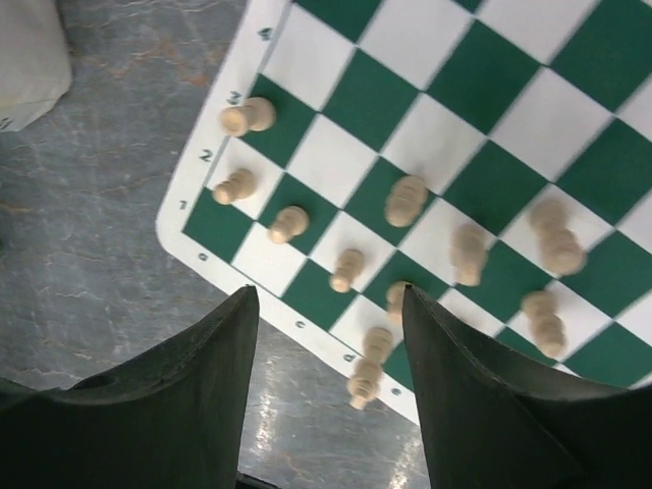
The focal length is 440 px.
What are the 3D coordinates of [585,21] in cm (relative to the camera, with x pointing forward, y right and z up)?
(17.6, 10.6, 9.1)

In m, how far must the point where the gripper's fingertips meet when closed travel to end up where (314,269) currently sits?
0.111

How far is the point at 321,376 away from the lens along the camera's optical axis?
29.2 cm

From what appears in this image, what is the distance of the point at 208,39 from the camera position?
225 millimetres

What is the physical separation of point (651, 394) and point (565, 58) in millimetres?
187

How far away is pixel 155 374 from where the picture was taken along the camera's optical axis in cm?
7.8

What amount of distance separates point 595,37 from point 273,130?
0.152 meters

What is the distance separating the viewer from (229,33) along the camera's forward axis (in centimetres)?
22.1

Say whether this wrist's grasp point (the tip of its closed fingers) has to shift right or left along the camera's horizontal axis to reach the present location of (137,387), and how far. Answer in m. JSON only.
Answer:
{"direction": "left", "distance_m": 0.031}

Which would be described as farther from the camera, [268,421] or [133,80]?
[268,421]

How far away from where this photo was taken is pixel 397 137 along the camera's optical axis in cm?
21.6

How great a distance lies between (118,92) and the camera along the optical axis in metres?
0.252

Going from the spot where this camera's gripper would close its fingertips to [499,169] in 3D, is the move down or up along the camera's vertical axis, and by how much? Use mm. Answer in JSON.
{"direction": "up", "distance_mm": 54}

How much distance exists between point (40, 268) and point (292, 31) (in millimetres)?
259

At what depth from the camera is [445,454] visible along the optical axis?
0.093m

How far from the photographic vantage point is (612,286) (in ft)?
0.702

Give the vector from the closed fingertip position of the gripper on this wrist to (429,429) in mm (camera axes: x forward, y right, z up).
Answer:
(-40, 25, -28)

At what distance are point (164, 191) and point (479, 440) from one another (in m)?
0.242

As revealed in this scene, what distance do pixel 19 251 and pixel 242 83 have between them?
8.92 inches

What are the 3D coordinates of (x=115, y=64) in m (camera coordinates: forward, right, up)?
(0.245, -0.117, 0.100)

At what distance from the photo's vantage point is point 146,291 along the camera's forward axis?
12.08 inches

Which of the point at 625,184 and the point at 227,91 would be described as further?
the point at 227,91

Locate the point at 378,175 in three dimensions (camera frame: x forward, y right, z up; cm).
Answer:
(22.6, 2.7, 3.5)

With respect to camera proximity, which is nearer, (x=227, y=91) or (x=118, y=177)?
(x=227, y=91)

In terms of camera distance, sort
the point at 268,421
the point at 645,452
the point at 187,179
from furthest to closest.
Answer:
the point at 268,421, the point at 187,179, the point at 645,452

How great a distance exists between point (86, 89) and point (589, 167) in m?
0.272

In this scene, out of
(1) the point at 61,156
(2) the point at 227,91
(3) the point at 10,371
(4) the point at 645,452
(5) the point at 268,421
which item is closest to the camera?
(4) the point at 645,452
